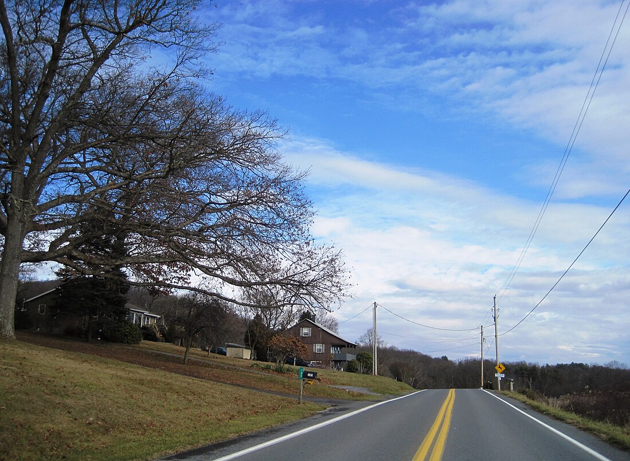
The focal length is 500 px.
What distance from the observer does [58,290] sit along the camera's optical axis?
118 ft

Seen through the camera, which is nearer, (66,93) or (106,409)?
(106,409)

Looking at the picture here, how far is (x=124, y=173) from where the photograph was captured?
16.8 meters

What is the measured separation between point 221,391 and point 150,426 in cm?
699

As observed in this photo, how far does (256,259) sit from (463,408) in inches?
404

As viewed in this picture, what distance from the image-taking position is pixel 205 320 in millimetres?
30188

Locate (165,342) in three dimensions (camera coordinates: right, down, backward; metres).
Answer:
(-16.60, 12.45, -55.75)

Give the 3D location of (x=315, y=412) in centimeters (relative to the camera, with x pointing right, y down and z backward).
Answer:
(3, 590, -1630)

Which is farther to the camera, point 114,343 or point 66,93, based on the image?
point 114,343

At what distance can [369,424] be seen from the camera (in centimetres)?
1308

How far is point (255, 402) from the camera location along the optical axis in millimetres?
17250

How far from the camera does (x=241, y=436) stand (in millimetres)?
10570

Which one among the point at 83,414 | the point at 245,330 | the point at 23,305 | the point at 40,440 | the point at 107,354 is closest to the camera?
the point at 40,440

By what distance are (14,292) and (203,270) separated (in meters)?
6.15

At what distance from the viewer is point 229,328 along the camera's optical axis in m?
35.1

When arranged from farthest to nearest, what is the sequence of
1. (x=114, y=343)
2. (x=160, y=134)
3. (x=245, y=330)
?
(x=245, y=330) > (x=114, y=343) > (x=160, y=134)

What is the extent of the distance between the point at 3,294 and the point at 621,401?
2523cm

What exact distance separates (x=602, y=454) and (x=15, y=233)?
16.9m

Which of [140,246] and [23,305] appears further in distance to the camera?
[23,305]

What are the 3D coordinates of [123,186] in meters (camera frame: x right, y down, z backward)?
(-6.64, -1.53, -17.47)

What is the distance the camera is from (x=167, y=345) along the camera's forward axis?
48.9m

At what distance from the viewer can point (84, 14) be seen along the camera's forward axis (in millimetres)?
16312

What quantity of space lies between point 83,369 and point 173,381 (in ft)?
10.7
